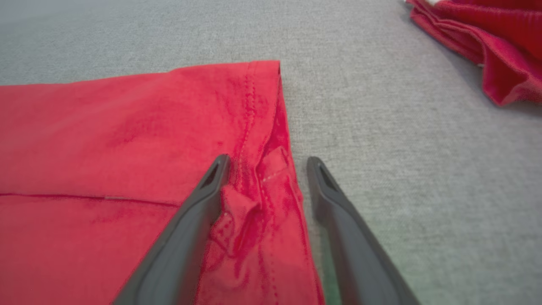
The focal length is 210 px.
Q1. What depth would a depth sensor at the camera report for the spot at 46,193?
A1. Approx. 9.4 cm.

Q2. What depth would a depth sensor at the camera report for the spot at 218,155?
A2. Approx. 10.0 cm.

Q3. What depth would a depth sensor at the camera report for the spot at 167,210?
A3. Approx. 9.0 cm.

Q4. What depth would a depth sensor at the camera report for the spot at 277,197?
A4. Approx. 8.7 cm.

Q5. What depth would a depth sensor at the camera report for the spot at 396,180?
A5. Approx. 9.2 cm.

